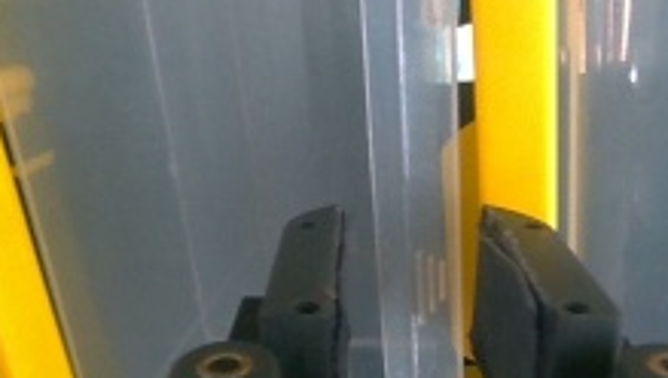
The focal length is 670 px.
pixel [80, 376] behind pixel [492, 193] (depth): 0.032 metres
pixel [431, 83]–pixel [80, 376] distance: 0.085 metres
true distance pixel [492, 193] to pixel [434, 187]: 0.009 metres
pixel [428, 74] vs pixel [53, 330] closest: pixel [428, 74]
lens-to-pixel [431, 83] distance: 0.084 metres
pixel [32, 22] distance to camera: 0.098 metres
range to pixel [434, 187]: 0.087 metres
